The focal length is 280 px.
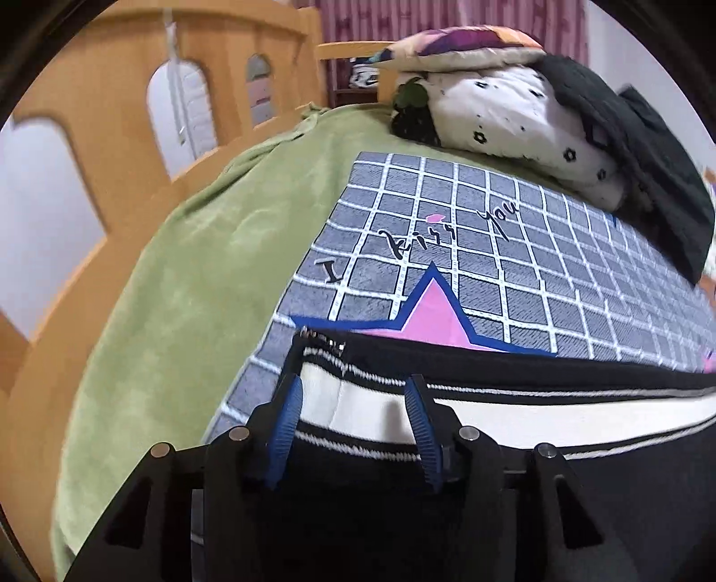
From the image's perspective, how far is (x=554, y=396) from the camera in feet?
0.426

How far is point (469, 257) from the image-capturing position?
0.228 meters

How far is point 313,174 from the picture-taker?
328 mm

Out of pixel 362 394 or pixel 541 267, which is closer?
pixel 362 394

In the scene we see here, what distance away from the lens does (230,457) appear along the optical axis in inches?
2.51

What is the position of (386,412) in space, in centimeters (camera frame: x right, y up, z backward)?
(1.7, -5.2, -13.5)

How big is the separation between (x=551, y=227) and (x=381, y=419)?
0.308 meters

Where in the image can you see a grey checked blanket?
[515,278]

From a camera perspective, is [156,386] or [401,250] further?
[401,250]

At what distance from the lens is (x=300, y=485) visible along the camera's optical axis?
0.354 ft

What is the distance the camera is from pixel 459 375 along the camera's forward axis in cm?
14.5

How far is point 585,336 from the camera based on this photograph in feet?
0.550

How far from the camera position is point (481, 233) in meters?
0.253

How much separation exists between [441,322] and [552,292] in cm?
12.0

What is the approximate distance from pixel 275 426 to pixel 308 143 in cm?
52.4

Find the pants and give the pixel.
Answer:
(634, 489)

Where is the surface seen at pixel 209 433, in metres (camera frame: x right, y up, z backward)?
(-0.077, -0.065, -0.122)

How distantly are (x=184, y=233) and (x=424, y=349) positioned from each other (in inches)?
10.48

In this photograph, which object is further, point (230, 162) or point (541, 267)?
point (230, 162)
